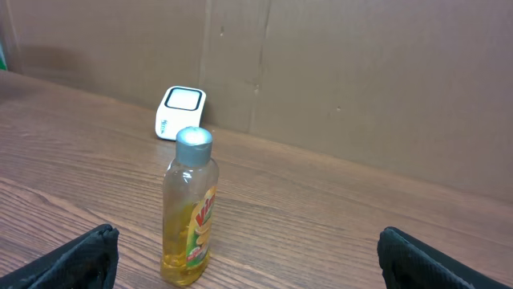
Operator: whats the distance gripper tips -> the yellow bottle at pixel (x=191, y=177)
Robot: The distance from the fingertips to the yellow bottle is 14 centimetres.
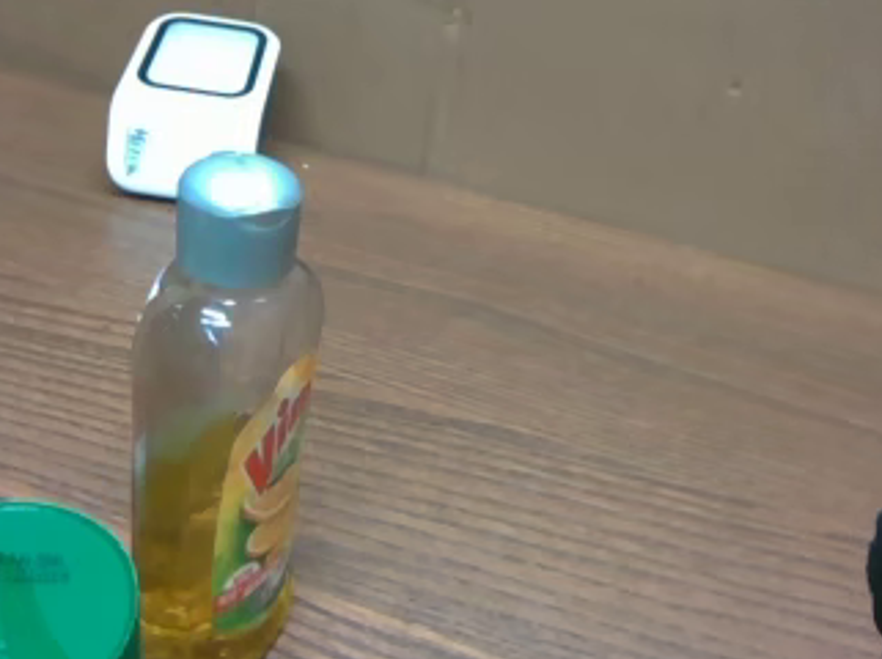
Operator: whats the distance gripper tips -> the yellow bottle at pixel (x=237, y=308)
Robot: The distance from the fingertips to the yellow bottle is 14 centimetres.
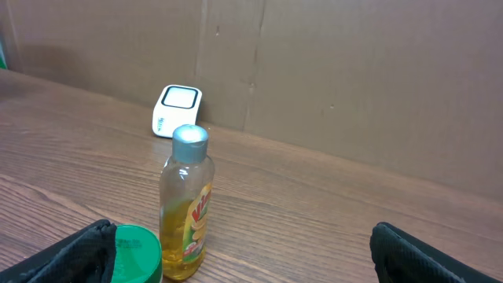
Operator: whats the distance gripper tips -> the yellow bottle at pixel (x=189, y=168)
Robot: The distance from the fingertips to the yellow bottle is 14 centimetres.
